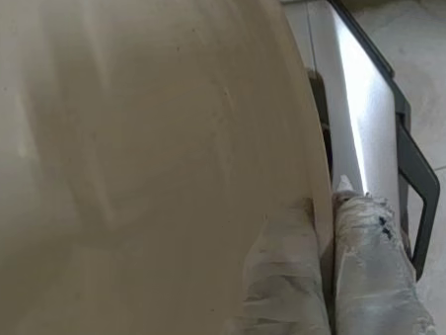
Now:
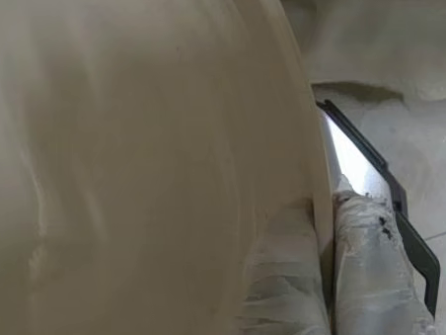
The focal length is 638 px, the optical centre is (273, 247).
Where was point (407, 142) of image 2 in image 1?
[416, 65]
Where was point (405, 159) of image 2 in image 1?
[412, 83]
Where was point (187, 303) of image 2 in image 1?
out of view
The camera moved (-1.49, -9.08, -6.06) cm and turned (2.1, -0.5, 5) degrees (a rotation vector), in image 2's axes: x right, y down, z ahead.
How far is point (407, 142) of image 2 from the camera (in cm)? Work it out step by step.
In image 1: (416, 65)
Lens distortion: small
Without the rotation = (416, 65) rotated by (-2.1, 0.5, -5) degrees = (405, 78)
Parallax in y = 78 - 142 = -64 px
Pixels from centre = 78 - 247 = -169 px
Depth = (focal length * move down - pixels from centre * move ahead) / parallax = (638 * (-9.08) - (-169) * (-6.06)) / (-64) = (-5793.04 - 1024.14) / (-64) = -6817.18 / (-64) = 106.5 cm
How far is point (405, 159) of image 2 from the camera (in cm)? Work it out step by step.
In image 1: (412, 83)
Lens distortion: small
Without the rotation = (412, 83) rotated by (-2.1, 0.5, -5) degrees = (403, 96)
Parallax in y = 96 - 159 = -63 px
Pixels from centre = 96 - 247 = -151 px
Depth = (focal length * move down - pixels from centre * move ahead) / parallax = (638 * (-9.08) - (-151) * (-6.06)) / (-63) = (-5793.04 - 915.06) / (-63) = -6708.1 / (-63) = 106.5 cm
